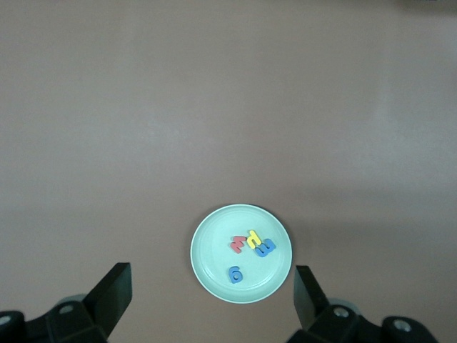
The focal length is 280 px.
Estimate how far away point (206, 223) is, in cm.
55.7
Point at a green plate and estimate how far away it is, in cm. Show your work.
Location: (243, 276)
Endpoints: (191, 254), (291, 254)
Size in pixels = 291 - 191 = 100 px
Physical size ≈ 19.9 cm
Distance = focal length × physical size / size in pixels = 280 × 19.9 / 100 = 55.7 cm
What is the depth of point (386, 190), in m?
0.552
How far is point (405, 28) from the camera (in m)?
0.537
